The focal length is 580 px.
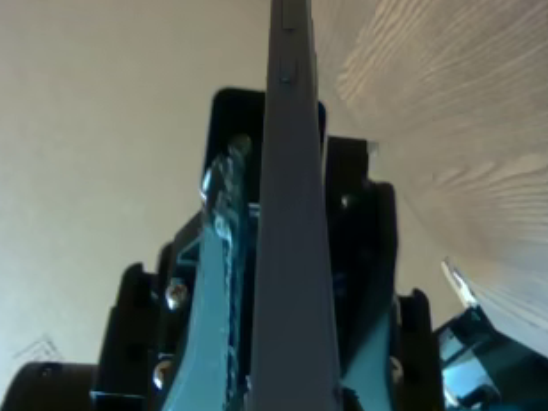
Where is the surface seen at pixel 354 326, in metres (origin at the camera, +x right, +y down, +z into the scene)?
(0.015, 0.023, 0.108)

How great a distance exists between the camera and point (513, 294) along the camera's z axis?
25.25 inches

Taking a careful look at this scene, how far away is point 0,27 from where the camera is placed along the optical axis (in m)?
0.837

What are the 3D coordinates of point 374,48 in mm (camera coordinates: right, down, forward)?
(98, -152, 555)

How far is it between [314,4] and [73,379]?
52.3cm

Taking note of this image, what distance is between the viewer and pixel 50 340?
830 mm

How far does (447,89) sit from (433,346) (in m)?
0.323

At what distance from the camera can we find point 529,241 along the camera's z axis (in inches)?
19.65

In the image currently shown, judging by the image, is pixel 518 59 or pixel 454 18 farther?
pixel 454 18

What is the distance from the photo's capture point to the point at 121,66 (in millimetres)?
837

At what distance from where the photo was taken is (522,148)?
0.401m

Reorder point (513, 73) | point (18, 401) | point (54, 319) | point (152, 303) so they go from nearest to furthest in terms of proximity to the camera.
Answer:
point (152, 303), point (18, 401), point (513, 73), point (54, 319)

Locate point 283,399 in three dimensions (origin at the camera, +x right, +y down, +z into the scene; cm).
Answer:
(0.1, 2.2, 6.4)

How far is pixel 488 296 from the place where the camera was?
0.749 metres

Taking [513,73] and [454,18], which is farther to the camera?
[454,18]

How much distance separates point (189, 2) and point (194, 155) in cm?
22.1

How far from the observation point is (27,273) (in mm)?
832

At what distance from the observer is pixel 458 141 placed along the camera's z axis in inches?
19.79

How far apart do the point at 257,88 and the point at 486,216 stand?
40.4cm

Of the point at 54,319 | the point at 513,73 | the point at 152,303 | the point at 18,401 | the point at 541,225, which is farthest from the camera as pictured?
the point at 54,319

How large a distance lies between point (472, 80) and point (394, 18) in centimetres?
9.8

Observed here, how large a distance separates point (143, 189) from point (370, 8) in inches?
17.82

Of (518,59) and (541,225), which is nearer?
(518,59)
